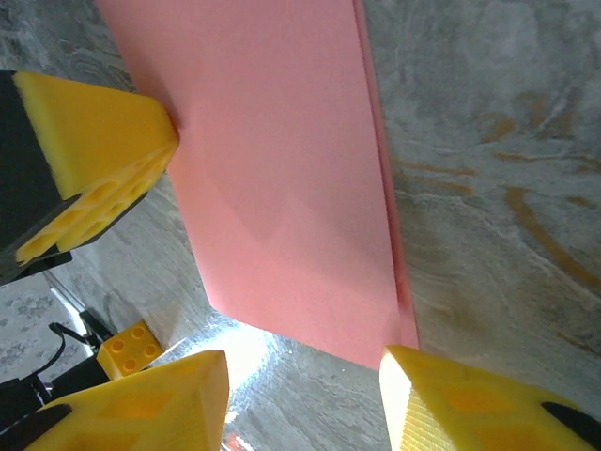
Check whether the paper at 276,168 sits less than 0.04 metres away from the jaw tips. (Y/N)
N
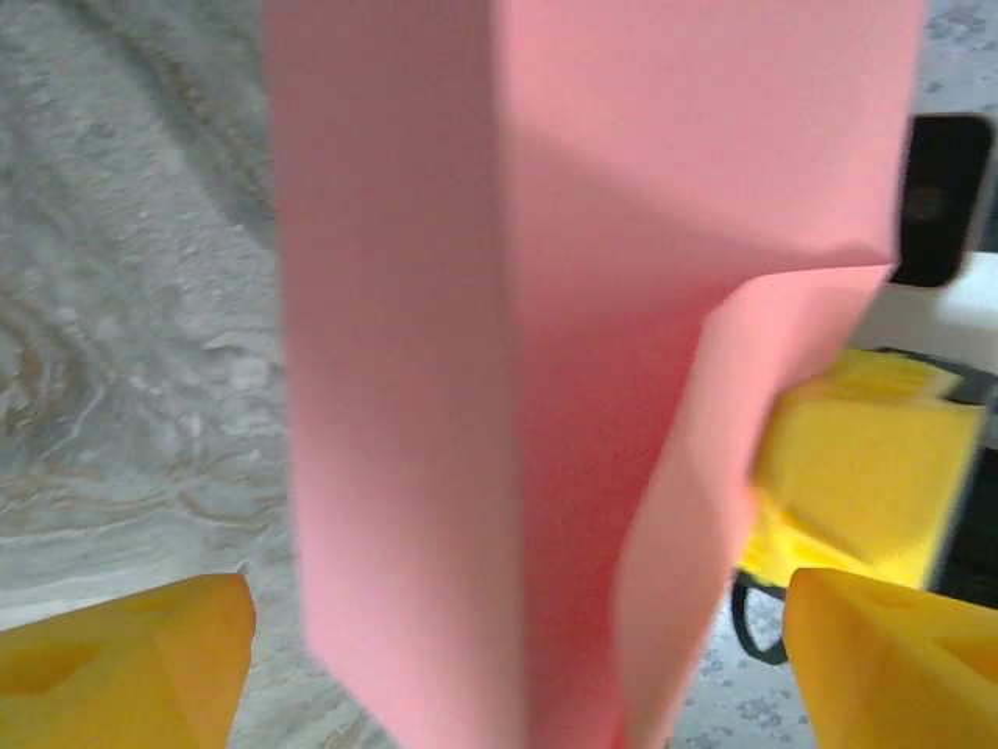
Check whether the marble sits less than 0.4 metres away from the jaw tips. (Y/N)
Y
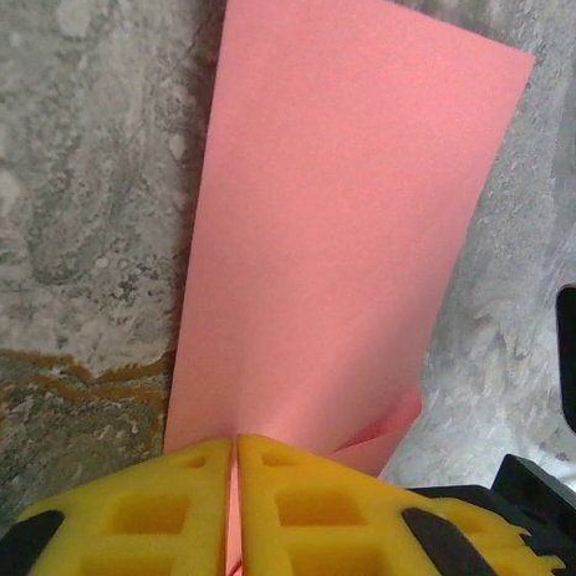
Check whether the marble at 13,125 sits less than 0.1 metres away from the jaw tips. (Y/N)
Y
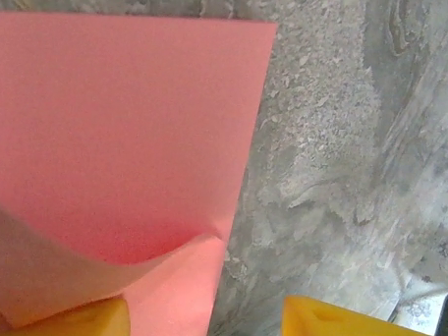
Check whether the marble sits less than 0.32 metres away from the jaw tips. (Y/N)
Y
